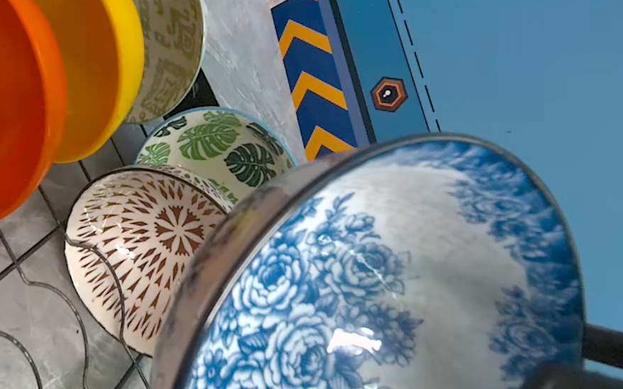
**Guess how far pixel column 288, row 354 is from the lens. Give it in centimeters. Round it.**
15 centimeters.

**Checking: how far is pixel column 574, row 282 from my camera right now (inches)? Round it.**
7 inches.

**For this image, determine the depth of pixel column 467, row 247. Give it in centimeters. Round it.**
16 centimeters.

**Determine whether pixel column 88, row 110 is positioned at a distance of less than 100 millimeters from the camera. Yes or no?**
No.

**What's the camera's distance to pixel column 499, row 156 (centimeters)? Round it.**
13 centimeters.

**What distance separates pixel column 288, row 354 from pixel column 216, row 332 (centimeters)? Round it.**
3 centimeters.

